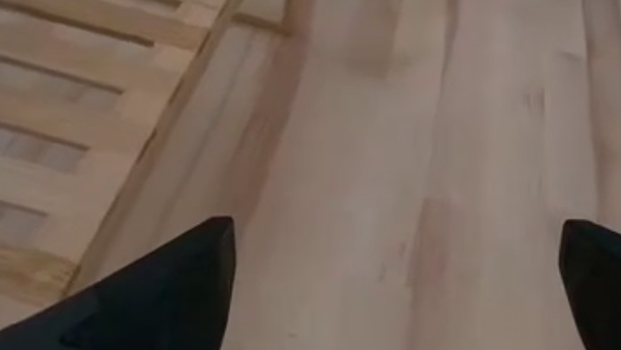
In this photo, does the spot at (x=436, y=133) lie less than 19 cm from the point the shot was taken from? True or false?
False.
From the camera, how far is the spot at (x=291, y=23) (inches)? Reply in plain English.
The camera is separated from the spot at (x=291, y=23) by 18.8 in.
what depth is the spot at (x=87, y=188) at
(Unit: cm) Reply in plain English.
In this image, the depth of the spot at (x=87, y=188) is roughly 18.3 cm.
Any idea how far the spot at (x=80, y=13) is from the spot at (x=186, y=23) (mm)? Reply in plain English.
The direct distance between the spot at (x=80, y=13) and the spot at (x=186, y=23) works out to 40 mm.
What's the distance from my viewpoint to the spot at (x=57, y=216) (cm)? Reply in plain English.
The spot at (x=57, y=216) is at a depth of 17.6 cm.
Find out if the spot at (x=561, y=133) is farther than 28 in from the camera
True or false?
False.
